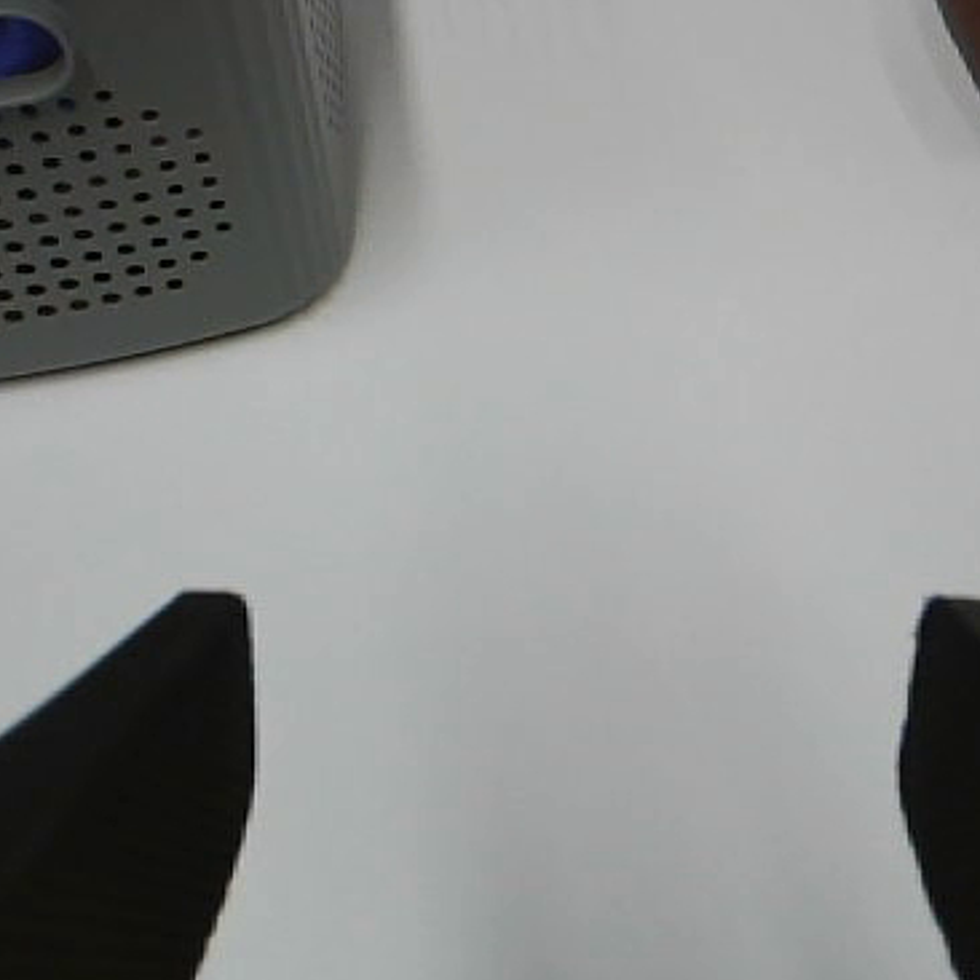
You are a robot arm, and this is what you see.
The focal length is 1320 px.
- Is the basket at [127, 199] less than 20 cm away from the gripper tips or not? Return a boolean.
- False
